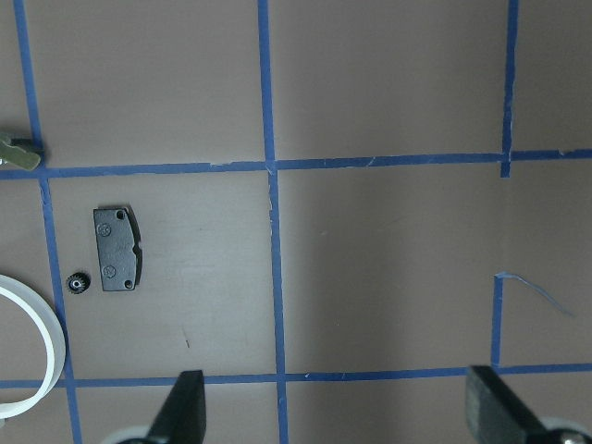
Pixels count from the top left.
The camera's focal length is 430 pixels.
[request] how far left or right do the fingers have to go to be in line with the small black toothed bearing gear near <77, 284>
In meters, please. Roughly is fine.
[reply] Left by 0.25m.
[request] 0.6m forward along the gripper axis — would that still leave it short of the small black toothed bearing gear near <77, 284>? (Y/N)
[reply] N.
